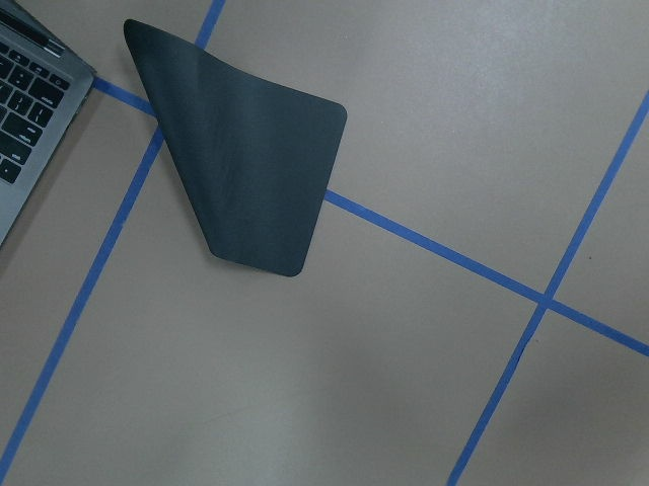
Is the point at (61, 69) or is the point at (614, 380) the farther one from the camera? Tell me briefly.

the point at (614, 380)

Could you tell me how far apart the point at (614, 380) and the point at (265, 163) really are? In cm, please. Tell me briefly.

Best guess: 40.5 cm.

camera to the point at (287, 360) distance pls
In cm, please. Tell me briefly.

Close to 44.3 cm.

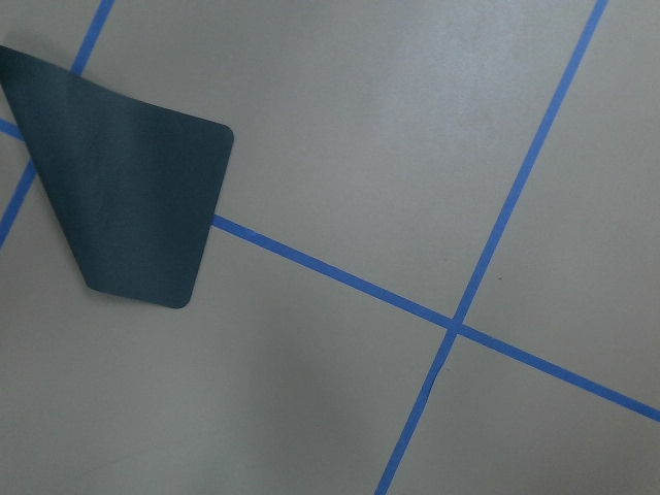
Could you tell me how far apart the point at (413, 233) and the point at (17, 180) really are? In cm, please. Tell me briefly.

Best guess: 34.5 cm.

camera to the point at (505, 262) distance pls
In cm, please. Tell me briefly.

Close to 43.8 cm.

